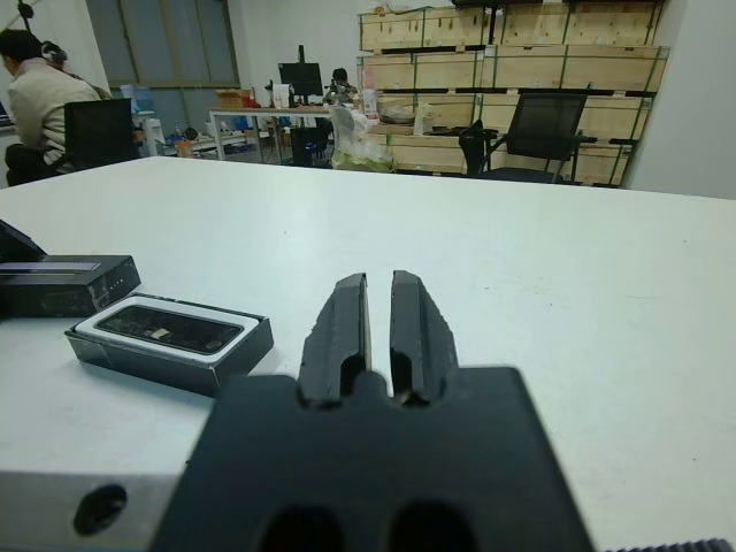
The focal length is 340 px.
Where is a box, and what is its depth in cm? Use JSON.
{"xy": [169, 365], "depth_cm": 17.8}
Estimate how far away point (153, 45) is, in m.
3.67
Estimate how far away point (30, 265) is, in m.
0.26
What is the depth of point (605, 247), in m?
0.35
